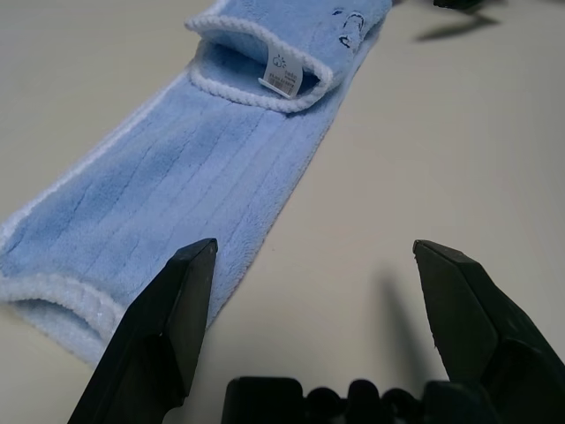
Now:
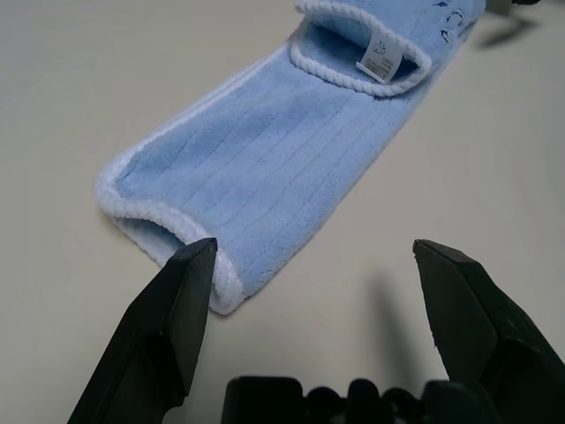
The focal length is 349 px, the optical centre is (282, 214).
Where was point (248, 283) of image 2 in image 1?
hidden
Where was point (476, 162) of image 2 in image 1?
[405, 159]
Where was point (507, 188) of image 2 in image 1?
[438, 182]
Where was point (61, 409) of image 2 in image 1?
out of view
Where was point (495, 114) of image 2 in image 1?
[417, 106]
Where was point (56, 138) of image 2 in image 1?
out of view
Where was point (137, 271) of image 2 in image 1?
[42, 353]
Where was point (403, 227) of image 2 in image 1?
[339, 242]
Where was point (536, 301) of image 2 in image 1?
hidden
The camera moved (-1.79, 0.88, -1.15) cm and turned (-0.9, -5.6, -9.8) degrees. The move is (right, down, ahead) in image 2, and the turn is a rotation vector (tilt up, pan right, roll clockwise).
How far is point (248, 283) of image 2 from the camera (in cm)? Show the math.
Same point in image 1: hidden, so can't triangulate
Estimated depth ≈ 12.2 cm
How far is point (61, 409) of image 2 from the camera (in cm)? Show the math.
Same point in image 1: out of view, so can't triangulate
Estimated depth ≈ 10.7 cm
